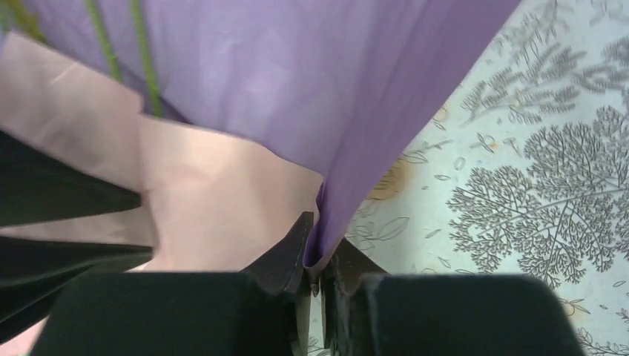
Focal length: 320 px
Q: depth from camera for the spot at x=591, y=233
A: About 6.6in from the camera.
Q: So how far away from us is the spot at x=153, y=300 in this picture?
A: About 1.3in.
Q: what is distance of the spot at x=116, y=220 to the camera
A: Roughly 8.1in.
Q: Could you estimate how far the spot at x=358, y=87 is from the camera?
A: Looks like 7.5in.
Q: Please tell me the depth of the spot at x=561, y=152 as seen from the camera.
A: I'd say 6.8in.
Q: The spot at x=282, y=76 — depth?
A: 7.8in from the camera.
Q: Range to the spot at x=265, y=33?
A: Somewhere near 7.9in.
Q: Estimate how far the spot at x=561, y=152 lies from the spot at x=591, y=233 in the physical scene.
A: That's roughly 1.8in.
